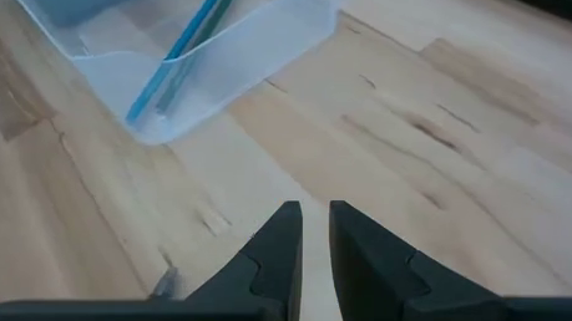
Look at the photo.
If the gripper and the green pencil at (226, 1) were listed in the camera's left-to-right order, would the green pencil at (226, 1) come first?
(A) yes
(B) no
A
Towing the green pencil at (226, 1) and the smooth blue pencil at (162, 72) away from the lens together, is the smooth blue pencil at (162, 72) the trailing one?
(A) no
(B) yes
B
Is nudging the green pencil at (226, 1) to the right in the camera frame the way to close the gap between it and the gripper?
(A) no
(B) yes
B
